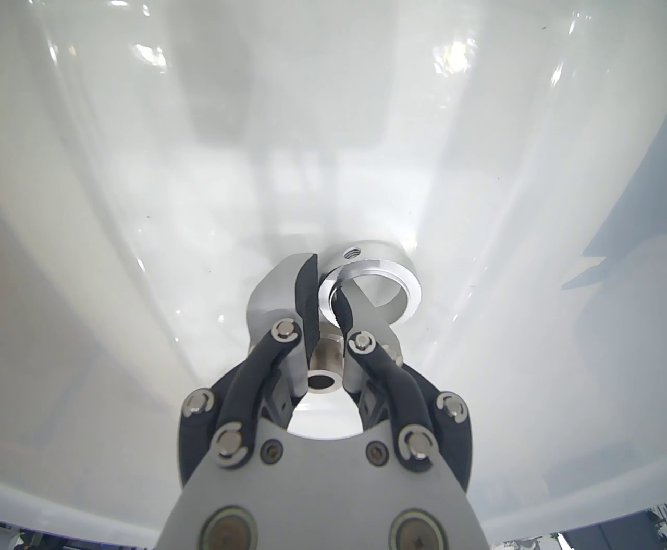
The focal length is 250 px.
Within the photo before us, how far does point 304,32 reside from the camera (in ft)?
0.227

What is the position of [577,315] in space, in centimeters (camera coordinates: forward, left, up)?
(15.8, -17.0, -2.5)

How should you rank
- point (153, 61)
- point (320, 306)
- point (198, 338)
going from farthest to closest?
point (198, 338), point (320, 306), point (153, 61)

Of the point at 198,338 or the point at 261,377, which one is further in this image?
the point at 198,338

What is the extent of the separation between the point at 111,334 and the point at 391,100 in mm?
199

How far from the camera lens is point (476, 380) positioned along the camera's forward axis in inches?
8.09

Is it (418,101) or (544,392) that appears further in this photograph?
(544,392)

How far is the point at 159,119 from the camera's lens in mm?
82

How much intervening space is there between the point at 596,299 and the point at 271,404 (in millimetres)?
206

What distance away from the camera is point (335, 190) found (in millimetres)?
100

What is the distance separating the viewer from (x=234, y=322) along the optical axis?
14.7cm

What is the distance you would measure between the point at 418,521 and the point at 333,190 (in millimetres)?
101

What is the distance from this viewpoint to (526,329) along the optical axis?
0.537ft

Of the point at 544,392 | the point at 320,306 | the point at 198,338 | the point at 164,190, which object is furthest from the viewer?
the point at 544,392

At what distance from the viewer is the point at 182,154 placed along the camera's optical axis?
89 millimetres

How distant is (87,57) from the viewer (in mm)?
69

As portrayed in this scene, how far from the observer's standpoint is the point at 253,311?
9.8 cm

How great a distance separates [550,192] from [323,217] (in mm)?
99

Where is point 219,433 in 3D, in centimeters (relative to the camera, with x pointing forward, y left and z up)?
(6.0, 2.6, -3.8)

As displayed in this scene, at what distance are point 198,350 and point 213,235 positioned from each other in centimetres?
9.3

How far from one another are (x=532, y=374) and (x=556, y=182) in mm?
187

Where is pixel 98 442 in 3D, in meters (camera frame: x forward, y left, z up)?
(0.150, 0.148, -0.107)

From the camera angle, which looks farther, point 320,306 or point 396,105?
point 320,306
